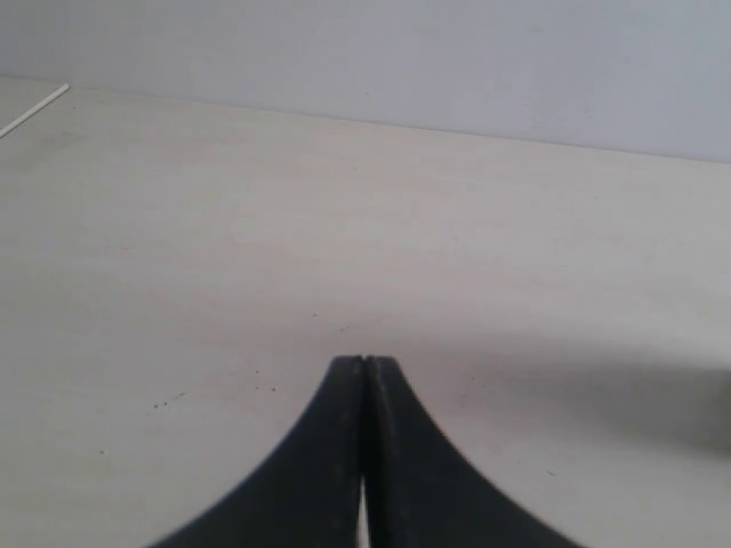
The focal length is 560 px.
Estimate the camera's range to the surface at (x=288, y=525).
A: 10.7 cm
B: 6.1 cm
C: 3.5 cm
D: 18.9 cm
B

Is the surface at (x=417, y=477) less than 10 cm out from the lens?
A: Yes
B: No
A

how about the surface at (x=607, y=389), is it farther than 80 cm from the camera
A: Yes
B: No
B

